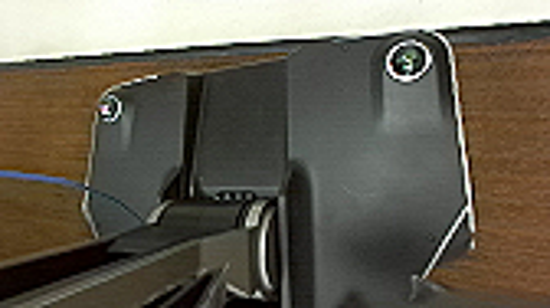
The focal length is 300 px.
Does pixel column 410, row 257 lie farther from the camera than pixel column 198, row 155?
No
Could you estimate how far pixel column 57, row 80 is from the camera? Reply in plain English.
Looks like 101.5 cm.
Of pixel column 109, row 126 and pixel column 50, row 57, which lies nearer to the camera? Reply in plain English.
Going with pixel column 109, row 126.
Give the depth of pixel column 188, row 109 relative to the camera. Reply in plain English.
It's 53.0 cm away.
